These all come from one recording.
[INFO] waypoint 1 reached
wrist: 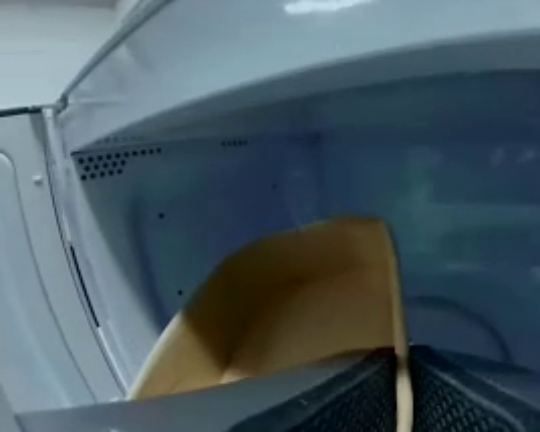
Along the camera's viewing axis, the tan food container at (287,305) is 19.5 cm out.
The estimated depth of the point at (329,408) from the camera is 7.3 cm.
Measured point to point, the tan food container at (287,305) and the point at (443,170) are 21.1 cm apart.
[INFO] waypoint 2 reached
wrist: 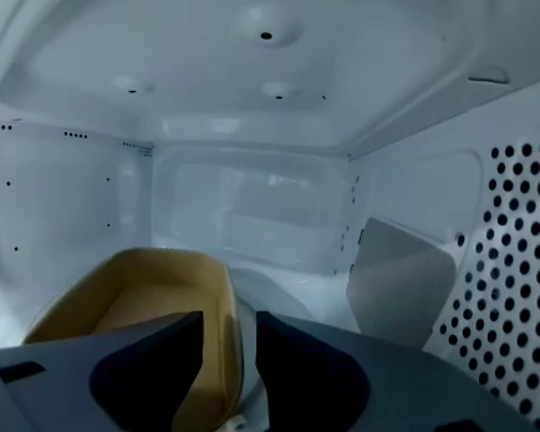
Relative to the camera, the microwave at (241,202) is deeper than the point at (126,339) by 21.0 cm.
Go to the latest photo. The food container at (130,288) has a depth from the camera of 13.1 cm.
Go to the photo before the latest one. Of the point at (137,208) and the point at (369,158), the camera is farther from the point at (369,158).
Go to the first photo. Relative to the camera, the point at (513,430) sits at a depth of 4.4 cm.
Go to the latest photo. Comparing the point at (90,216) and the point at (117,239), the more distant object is the point at (117,239).
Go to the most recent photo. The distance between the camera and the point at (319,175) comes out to 23.9 cm.
